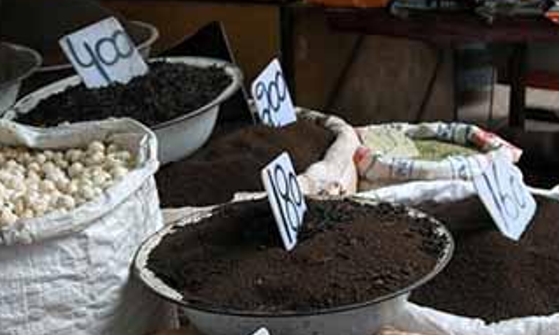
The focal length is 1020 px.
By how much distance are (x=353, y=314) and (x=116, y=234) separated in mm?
312

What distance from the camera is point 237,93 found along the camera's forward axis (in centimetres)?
212

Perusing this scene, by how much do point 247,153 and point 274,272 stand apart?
567 millimetres

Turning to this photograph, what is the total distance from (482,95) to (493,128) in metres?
0.55

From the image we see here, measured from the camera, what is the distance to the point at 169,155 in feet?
5.83

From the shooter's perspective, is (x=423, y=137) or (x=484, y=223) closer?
(x=484, y=223)

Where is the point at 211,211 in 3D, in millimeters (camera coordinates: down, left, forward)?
(63, 98, 1475)

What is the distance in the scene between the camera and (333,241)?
1314mm

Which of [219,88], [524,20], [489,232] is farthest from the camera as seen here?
[524,20]

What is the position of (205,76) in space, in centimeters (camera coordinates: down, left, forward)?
(-17, 14, 194)

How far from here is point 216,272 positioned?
1273 millimetres

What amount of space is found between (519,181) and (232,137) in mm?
575

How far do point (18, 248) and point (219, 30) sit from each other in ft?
3.93

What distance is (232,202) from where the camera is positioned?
4.95 feet

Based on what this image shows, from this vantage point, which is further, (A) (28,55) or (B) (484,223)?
(A) (28,55)

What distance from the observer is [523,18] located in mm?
2491

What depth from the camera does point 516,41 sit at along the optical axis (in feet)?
8.42

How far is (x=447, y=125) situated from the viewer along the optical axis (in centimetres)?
220

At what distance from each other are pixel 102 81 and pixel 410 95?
49.2 inches

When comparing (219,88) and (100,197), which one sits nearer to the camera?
(100,197)

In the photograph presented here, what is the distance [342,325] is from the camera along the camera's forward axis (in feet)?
3.98

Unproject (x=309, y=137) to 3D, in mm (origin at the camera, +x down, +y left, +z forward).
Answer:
(-56, -56, 1902)

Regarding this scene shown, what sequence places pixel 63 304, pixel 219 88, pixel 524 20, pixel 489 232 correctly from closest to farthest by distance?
pixel 63 304, pixel 489 232, pixel 219 88, pixel 524 20
